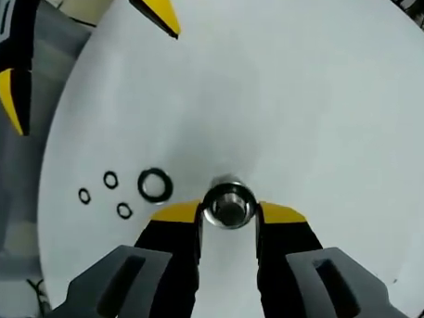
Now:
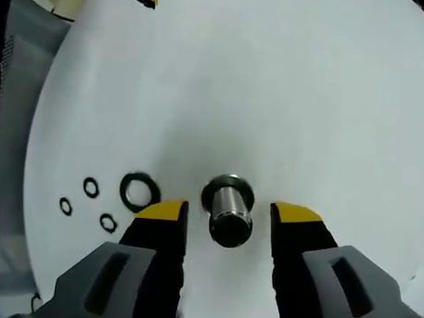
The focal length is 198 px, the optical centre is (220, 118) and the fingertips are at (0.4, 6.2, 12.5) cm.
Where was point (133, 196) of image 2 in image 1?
[149, 188]
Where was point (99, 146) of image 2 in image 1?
[120, 145]
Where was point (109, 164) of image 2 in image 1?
[127, 159]
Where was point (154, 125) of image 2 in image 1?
[168, 129]
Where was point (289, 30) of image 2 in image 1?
[288, 52]
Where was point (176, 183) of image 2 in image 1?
[186, 177]
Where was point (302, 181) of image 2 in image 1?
[292, 184]
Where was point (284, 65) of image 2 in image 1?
[281, 83]
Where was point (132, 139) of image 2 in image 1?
[149, 140]
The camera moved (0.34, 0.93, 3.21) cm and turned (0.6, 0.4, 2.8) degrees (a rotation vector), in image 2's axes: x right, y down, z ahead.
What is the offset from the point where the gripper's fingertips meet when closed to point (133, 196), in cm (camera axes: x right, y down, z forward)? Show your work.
Same point in image 1: (149, 188)
Lens distortion: too large to triangulate
Depth ≈ 13.8 cm
Right of the camera ≈ -6.9 cm
Down from the camera ≈ 6.2 cm
Offset = (right, down, depth) - fingertips = (-6.9, 6.2, 13.8) - (0.4, 6.2, 12.5) = (-7.3, 0.0, 1.3) cm
Between the fingers? no
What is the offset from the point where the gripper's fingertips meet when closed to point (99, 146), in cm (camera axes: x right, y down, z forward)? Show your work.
Same point in image 1: (120, 145)
Lens distortion: too large to triangulate
Depth ≈ 14.4 cm
Right of the camera ≈ -10.2 cm
Down from the camera ≈ 2.4 cm
Offset = (right, down, depth) - fingertips = (-10.2, 2.4, 14.4) - (0.4, 6.2, 12.5) = (-10.6, -3.8, 1.9) cm
Between the fingers? no
